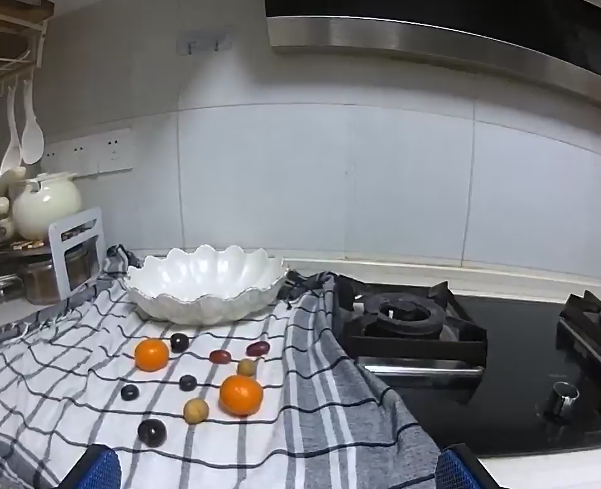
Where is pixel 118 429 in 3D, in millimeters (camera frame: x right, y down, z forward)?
(-191, 185, 335)

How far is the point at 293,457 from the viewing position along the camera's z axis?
12.07 inches

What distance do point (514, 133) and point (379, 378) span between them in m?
0.600

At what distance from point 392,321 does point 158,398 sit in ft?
1.026

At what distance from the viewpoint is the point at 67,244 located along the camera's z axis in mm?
639

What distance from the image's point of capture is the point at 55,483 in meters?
0.249

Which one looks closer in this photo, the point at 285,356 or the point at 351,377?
the point at 351,377

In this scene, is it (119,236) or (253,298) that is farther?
(119,236)

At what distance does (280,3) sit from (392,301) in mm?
524

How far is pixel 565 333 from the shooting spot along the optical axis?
58.0cm

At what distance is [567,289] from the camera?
75.3 cm

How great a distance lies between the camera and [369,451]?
311mm

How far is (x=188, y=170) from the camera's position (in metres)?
0.770

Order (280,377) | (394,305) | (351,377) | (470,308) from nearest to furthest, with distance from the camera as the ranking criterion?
(351,377), (280,377), (394,305), (470,308)

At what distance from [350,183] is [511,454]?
1.864ft

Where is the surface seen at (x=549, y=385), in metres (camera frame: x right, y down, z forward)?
(0.344, 0.169, 0.420)

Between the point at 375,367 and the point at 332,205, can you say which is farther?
the point at 332,205

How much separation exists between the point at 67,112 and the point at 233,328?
64.5 centimetres

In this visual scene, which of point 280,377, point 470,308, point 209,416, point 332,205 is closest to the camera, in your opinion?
point 209,416

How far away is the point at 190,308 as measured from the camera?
0.527 metres

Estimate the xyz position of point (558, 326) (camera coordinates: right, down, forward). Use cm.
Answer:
(49.2, 12.6, 60.1)

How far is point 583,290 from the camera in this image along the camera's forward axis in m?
0.751

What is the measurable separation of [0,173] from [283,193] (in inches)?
24.79
